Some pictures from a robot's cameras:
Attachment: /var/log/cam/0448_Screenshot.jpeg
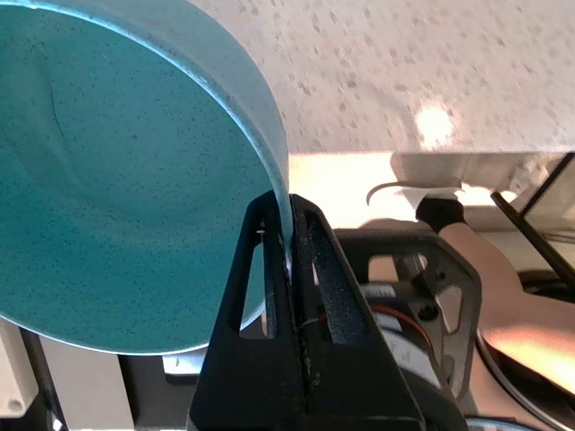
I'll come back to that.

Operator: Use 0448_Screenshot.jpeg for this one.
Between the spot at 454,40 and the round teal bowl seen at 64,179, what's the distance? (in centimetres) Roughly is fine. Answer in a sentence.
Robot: They're about 19 cm apart.
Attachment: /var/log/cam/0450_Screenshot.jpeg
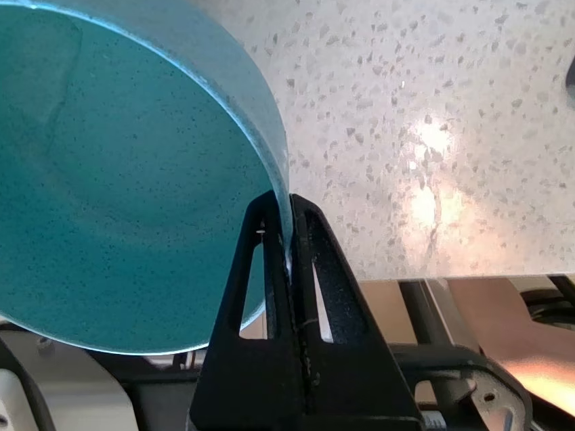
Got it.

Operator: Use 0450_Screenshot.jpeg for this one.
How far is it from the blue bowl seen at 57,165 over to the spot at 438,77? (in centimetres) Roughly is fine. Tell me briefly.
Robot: Approximately 14 cm.
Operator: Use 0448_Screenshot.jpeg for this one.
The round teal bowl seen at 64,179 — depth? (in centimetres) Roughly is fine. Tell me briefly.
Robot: Approximately 15 cm.
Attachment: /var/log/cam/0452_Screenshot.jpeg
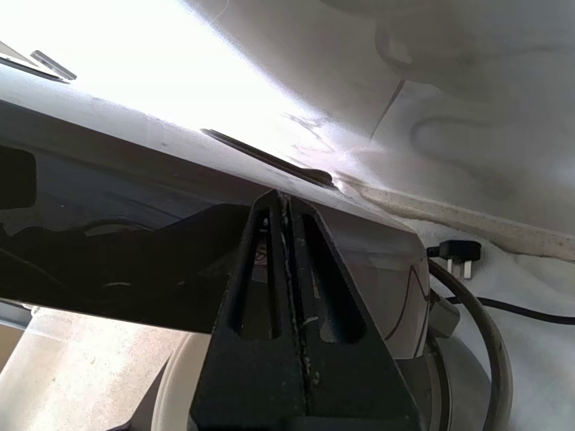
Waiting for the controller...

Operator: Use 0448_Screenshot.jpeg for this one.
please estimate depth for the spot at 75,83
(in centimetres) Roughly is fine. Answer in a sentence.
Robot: I'd estimate 14 cm.
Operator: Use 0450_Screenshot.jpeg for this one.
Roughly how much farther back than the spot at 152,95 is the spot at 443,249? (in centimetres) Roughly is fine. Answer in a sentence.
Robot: It's 9 cm farther away.
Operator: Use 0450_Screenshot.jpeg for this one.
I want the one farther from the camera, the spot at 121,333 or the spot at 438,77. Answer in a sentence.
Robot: The more distant is the spot at 438,77.
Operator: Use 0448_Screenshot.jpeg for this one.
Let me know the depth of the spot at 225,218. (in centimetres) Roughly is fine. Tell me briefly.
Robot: 16 cm.
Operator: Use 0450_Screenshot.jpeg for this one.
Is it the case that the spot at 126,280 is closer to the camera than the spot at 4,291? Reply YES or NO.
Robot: NO
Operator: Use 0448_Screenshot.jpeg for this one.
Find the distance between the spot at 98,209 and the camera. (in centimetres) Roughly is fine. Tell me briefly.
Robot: Maybe 16 cm.
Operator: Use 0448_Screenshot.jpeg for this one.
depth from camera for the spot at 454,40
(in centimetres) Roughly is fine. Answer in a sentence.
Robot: It's about 22 cm away.
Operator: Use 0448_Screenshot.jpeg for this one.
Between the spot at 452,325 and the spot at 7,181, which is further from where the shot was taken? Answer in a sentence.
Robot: My answer is the spot at 452,325.
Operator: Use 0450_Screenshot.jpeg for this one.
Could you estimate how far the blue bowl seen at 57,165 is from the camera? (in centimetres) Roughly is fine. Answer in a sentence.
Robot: The blue bowl seen at 57,165 sits about 15 cm away.
